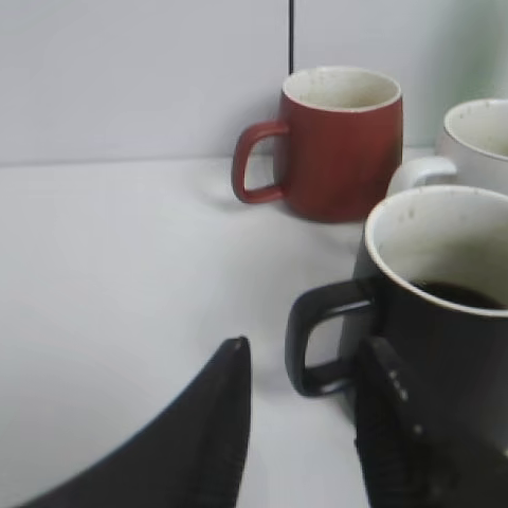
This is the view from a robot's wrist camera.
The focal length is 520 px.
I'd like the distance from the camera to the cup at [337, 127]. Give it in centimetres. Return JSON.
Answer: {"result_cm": 31.5}
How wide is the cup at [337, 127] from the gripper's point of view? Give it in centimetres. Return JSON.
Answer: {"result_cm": 9.9}
